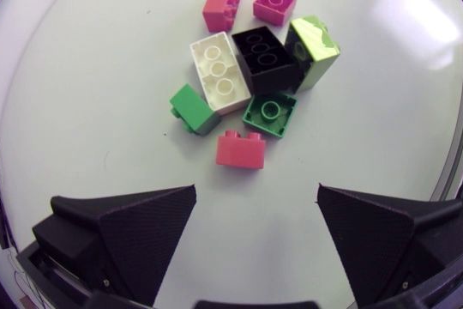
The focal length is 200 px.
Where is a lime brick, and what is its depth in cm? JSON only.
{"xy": [314, 50], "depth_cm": 9.8}
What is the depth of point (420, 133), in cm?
15.8
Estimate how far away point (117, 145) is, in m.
0.159
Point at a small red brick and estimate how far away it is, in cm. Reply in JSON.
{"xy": [241, 148], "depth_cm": 12.7}
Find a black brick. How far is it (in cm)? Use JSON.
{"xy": [264, 57], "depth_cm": 12.7}
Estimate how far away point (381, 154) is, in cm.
15.7
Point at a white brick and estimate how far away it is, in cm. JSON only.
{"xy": [216, 70], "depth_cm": 14.1}
